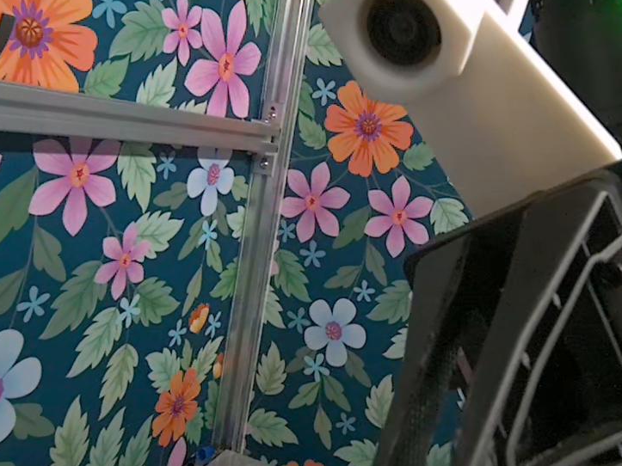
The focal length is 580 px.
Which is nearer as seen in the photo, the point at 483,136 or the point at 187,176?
the point at 483,136

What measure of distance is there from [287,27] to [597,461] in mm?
718

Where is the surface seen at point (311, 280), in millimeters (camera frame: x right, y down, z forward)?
(7, 62, 809)

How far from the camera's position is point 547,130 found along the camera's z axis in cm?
15.1

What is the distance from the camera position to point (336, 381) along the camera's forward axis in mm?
806

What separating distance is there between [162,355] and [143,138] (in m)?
0.254

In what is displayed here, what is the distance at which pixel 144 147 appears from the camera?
2.016ft

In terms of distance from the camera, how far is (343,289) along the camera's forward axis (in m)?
0.790

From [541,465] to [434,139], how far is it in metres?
0.091

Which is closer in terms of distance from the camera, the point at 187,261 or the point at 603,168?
the point at 603,168

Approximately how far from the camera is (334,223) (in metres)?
0.788

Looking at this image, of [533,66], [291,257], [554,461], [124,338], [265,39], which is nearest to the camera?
[554,461]

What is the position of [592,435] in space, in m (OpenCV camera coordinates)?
(0.063, 0.043, 0.120)

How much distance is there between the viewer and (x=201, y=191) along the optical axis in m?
0.710

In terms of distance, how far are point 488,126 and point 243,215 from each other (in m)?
0.655

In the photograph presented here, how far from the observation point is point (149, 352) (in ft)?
2.260

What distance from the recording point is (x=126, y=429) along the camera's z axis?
680mm

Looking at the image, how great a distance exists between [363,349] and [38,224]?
16.22 inches

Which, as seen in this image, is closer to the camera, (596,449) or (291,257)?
(596,449)

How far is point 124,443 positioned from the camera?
26.78 inches

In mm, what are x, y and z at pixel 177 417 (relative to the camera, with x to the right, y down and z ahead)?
(-153, 213, 766)

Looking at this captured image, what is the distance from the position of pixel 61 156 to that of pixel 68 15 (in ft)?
0.344

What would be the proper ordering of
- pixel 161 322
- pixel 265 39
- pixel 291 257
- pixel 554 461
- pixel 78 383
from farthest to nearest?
pixel 291 257 > pixel 265 39 > pixel 161 322 > pixel 78 383 > pixel 554 461
